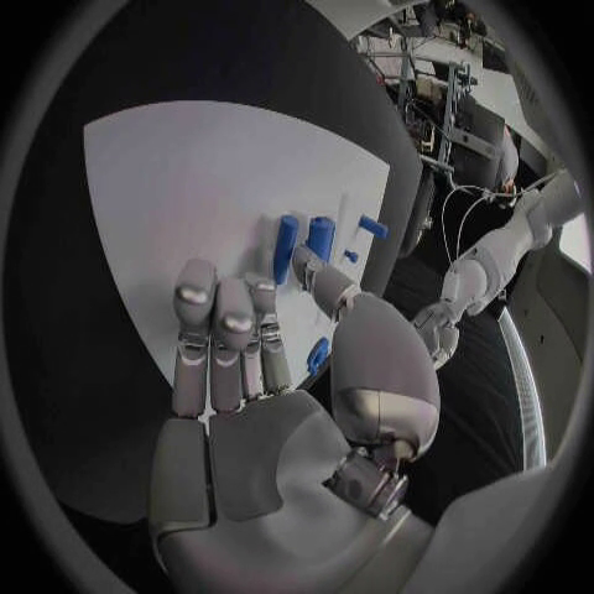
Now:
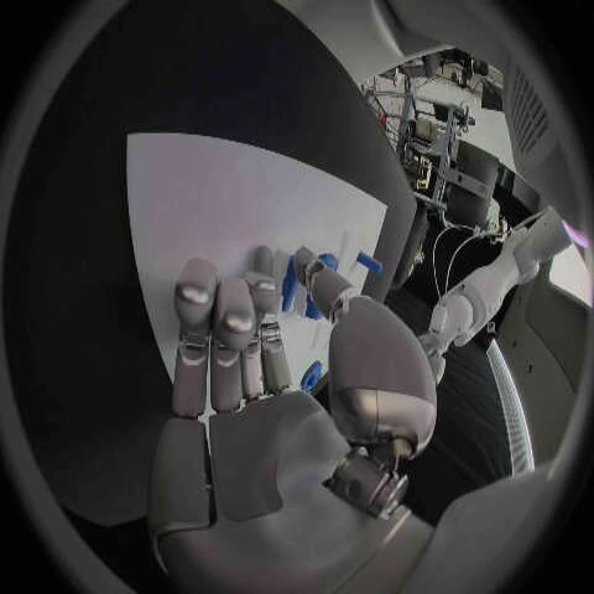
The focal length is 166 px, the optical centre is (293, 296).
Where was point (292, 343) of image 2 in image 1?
[292, 322]
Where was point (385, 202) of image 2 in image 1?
[388, 161]
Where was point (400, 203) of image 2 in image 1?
[404, 164]
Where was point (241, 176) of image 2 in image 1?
[212, 144]
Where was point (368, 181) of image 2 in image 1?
[367, 138]
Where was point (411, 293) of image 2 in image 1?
[420, 260]
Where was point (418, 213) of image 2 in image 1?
[425, 175]
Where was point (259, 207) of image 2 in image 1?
[237, 176]
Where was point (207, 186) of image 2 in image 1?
[172, 163]
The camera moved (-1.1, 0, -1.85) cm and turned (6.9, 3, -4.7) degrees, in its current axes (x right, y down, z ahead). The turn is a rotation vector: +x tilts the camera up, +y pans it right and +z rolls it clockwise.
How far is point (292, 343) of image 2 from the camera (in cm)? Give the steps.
Same point in image 1: (292, 322)
Lens distortion: too large to triangulate
Depth by eye ≈ 24.1 cm
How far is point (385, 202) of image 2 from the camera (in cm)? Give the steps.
Same point in image 1: (388, 161)
Lens distortion: too large to triangulate
Depth by eye ≈ 28.9 cm
